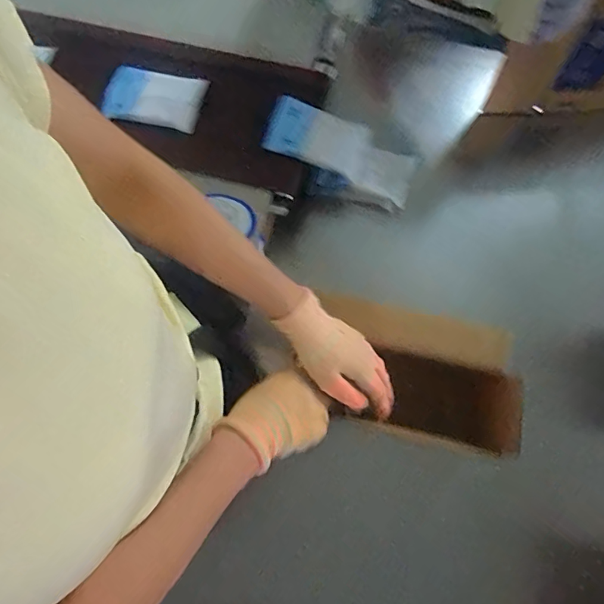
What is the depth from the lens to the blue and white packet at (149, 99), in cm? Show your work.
Edge pixels: (105, 89), (200, 108)
True size across the view ≈ 14.2 cm
Size in pixels = √((200 − 105)² + (108 − 89)²) = 97 px
Focal length ≈ 470 px
Distance = focal length × true size ÷ size in pixels = 470 × 14.2 ÷ 97 = 68.8 cm
